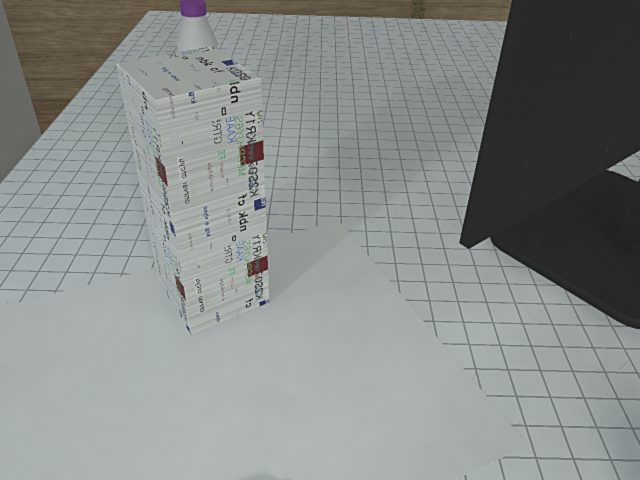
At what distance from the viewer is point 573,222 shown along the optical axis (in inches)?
22.70

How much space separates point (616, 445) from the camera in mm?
386

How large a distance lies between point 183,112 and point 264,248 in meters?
0.14

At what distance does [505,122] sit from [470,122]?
0.48 metres

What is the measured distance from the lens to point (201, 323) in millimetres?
453

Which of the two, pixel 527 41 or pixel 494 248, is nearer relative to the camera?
pixel 527 41

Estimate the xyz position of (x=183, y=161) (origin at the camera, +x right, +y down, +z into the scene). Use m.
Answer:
(-0.087, -0.050, 0.367)

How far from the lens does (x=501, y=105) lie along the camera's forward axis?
30.3cm

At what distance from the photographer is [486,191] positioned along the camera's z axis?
339 mm

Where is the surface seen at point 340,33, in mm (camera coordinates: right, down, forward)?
(38, -382, 1062)

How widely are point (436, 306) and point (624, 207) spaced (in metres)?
0.26

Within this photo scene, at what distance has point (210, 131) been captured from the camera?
1.202ft

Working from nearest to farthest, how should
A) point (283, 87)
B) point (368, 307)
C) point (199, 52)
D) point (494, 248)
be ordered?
point (199, 52) → point (368, 307) → point (494, 248) → point (283, 87)

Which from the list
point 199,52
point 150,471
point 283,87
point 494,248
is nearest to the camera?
point 150,471

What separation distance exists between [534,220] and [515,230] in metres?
0.03

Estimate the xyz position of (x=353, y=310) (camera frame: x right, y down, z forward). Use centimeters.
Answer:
(2.8, 5.9, 48.2)

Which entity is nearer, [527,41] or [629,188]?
[527,41]

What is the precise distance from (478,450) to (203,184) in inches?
9.99

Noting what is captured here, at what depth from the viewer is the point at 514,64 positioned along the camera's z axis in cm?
29.1

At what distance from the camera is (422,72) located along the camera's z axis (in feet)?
3.01

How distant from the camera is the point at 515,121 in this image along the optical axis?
320mm

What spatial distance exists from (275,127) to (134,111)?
37.9cm
